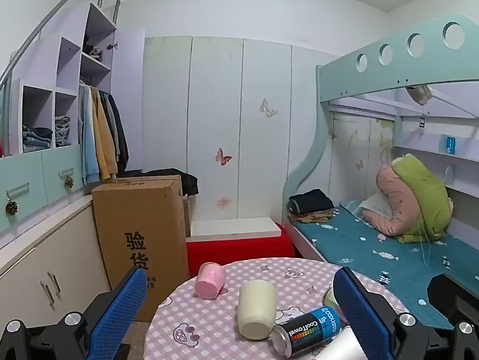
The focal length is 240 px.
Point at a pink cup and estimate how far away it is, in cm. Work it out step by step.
Pixel: (210, 280)
Edge pixels: (195, 278), (225, 283)
Size in pixels = sqrt((225 - 195)^2 + (283 - 278)^2) = 30 px
True size: about 6.9 cm
Depth = focal length * true size / size in pixels = 240 * 6.9 / 30 = 55.2 cm
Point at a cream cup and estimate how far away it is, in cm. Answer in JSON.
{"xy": [257, 310], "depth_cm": 39.4}
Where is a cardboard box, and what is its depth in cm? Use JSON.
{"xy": [142, 239], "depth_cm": 112.9}
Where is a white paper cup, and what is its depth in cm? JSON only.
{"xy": [338, 357], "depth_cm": 28.4}
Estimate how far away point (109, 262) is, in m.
1.144
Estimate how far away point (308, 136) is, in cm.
187.5
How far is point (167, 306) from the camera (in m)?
0.485
